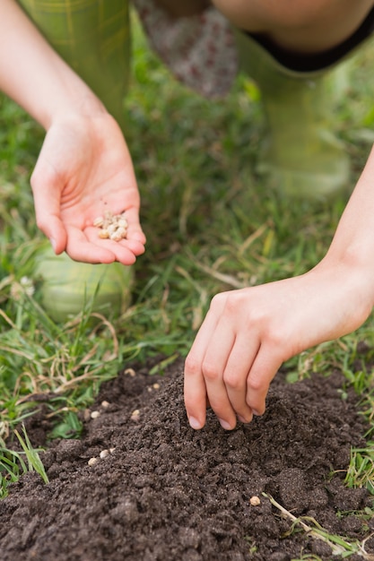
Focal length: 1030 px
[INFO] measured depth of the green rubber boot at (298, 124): 4.6 ft
